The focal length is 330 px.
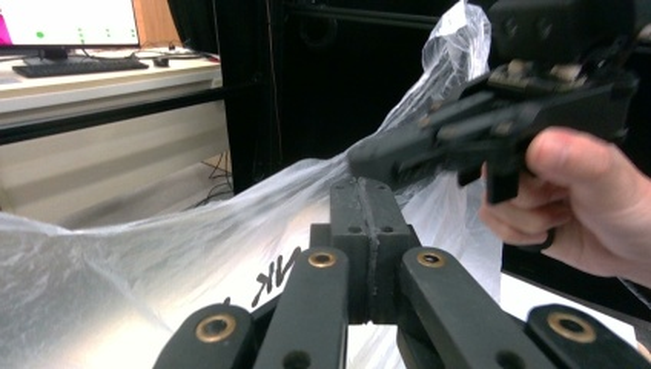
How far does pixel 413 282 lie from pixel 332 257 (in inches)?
0.69

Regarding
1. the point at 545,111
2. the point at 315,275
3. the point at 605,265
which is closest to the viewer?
the point at 315,275

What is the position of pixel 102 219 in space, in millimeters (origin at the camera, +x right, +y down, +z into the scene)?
(-916, 145, 1362)

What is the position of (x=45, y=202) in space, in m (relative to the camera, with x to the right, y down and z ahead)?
(-1.046, 0.069, 1.237)

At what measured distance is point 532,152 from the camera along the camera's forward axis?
0.149 metres

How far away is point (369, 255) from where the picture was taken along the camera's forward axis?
8.0 centimetres

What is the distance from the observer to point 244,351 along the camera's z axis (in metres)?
0.053

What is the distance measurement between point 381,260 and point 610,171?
0.138 m

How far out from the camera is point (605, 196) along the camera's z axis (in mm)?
159

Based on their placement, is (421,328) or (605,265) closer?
(421,328)

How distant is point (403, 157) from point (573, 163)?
0.073m

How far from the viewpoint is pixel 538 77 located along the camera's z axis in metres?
0.166

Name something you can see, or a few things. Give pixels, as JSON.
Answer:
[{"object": "monitor", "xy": [69, 23]}]

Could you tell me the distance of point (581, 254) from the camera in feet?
0.674

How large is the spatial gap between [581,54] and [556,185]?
0.222ft

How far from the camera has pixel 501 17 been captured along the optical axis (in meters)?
0.182

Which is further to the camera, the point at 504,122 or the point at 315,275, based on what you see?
the point at 504,122

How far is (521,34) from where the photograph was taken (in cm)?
17.4
